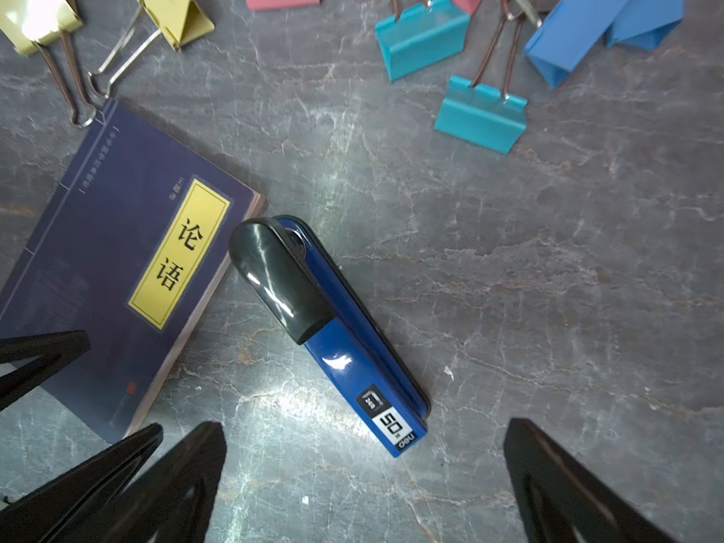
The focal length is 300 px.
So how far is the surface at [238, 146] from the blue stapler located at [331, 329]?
5.6 in
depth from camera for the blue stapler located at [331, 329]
6.2 in
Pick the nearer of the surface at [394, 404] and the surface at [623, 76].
the surface at [394, 404]
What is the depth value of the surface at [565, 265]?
7.8 in
